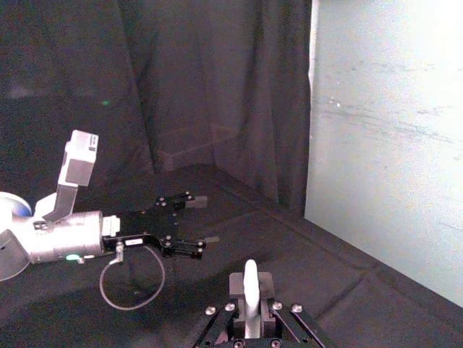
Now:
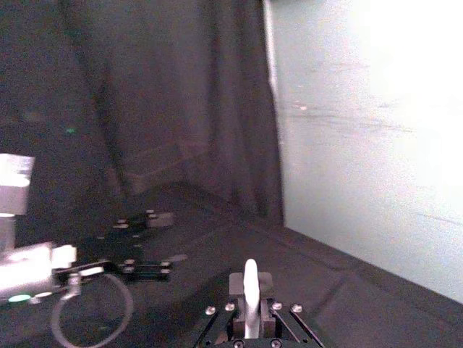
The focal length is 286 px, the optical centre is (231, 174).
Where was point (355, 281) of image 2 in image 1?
[374, 281]
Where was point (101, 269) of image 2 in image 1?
[141, 241]
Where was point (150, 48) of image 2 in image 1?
[193, 31]
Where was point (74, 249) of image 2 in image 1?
[119, 219]
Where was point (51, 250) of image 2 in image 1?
[101, 219]
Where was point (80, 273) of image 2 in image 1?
[124, 243]
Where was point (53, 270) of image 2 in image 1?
[101, 236]
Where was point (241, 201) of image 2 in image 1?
[264, 189]
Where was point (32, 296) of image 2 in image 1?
[80, 257]
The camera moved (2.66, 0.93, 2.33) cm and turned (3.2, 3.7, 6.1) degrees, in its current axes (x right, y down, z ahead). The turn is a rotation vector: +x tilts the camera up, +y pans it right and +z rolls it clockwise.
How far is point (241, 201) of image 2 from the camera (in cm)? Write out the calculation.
Match in image 1: (264, 189)
Lens distortion: small
With the camera's turn undone = (264, 189) rotated by (-3.2, -3.7, -6.1) degrees = (248, 202)
Disparity in x = 248 - 241 = 7 px, too small to triangulate
Depth ≈ 97.2 cm
